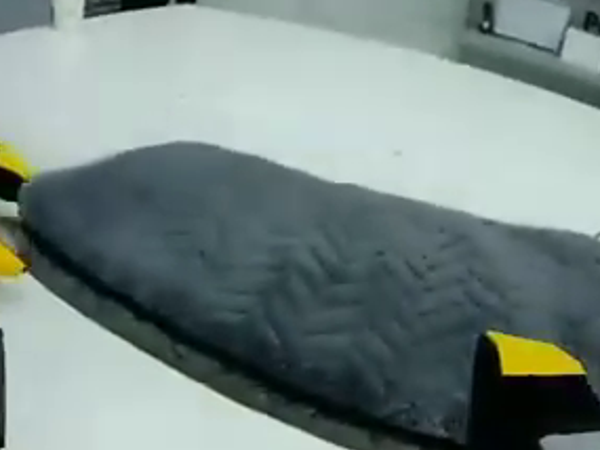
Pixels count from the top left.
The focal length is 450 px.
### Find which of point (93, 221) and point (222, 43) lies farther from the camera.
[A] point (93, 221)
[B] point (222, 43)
B

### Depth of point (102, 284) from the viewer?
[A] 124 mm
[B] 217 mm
B

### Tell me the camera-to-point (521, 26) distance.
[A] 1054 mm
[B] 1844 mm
B

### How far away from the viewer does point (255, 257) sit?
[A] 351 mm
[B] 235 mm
B

